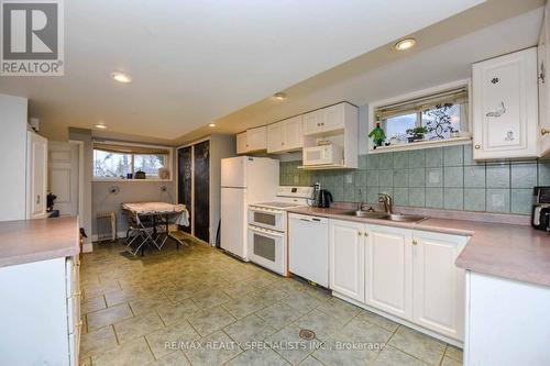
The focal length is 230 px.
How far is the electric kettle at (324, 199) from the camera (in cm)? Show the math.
Edges: (324, 188), (324, 208)
Actual size ≈ 26.3 cm
Size in pixels = 208 - 188 = 20 px
Depth = focal length * actual size / size in pixels = 230 * 26.3 / 20 = 302.4 cm
